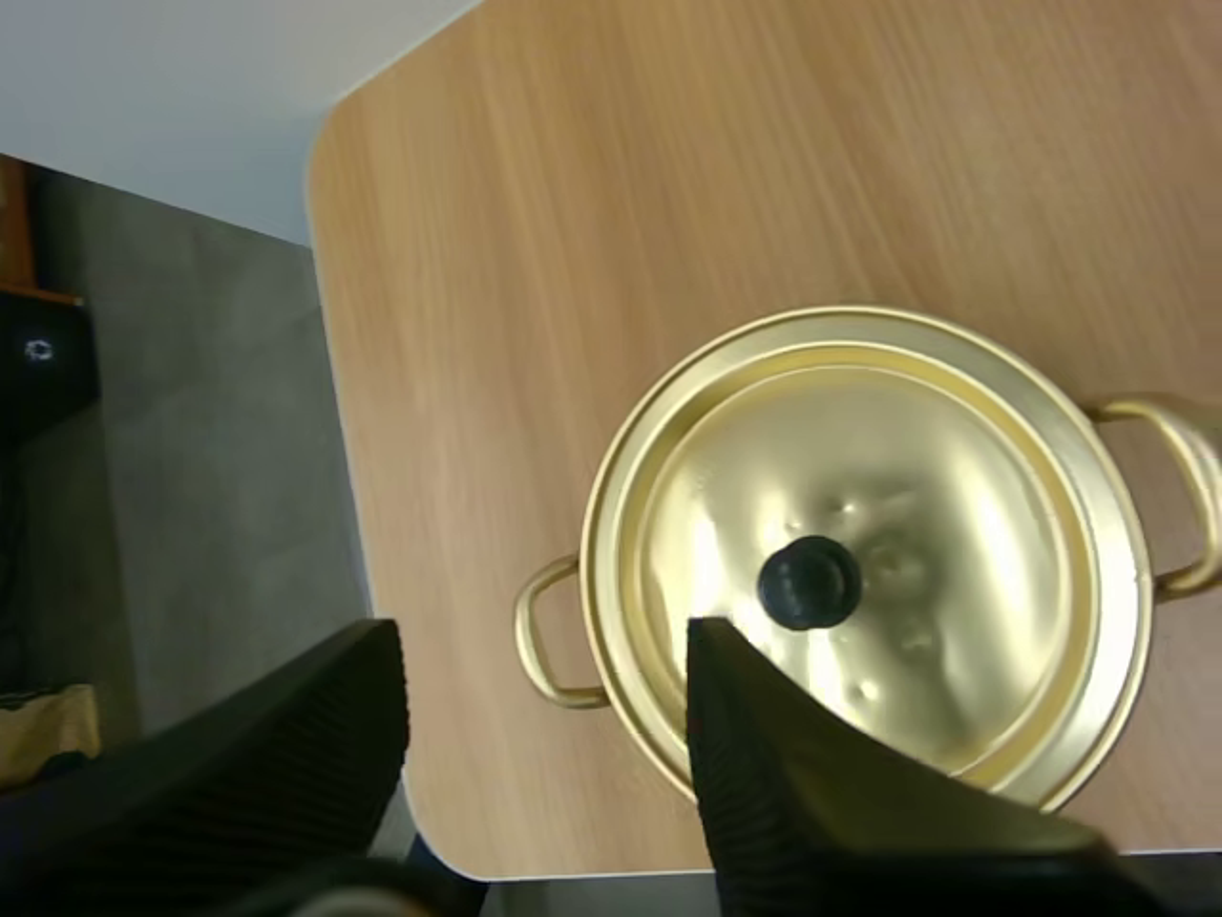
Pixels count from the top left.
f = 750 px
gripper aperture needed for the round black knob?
0.028 meters
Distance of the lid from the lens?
0.244 meters
